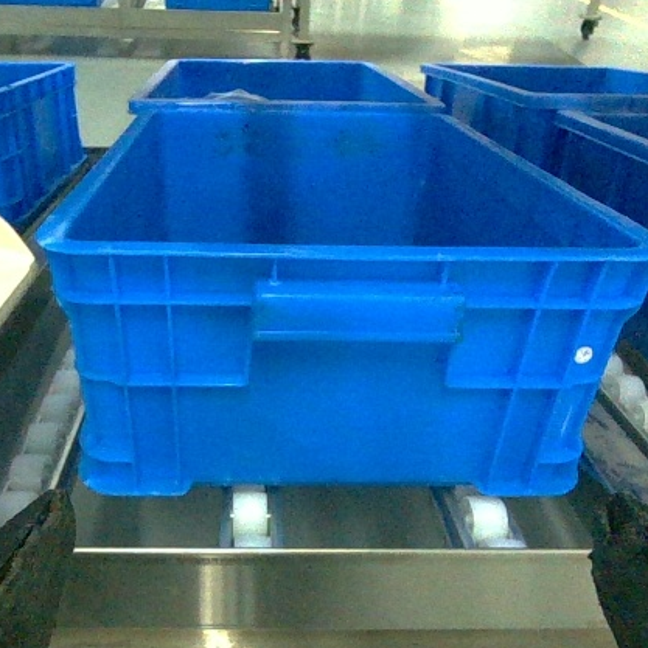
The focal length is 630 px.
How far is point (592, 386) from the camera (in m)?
0.36
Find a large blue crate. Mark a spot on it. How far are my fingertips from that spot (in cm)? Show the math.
Where the fingertips would meet: pixel (305, 500), depth ≈ 10.1 cm
Large blue crate: pixel (286, 83), depth ≈ 106.5 cm
Ahead = object depth - fingertip depth = 106.5 - 10.1 = 96.4 cm
Right of the fingertips ≈ 5.4 cm
Down from the fingertips ≈ -49.7 cm
Distance = sqrt(ahead^2 + right^2 + down^2) = sqrt(96.4^2 + 5.4^2 + (-49.7)^2) = 108.6 cm
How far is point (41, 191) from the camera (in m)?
0.90
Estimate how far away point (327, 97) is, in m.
1.05
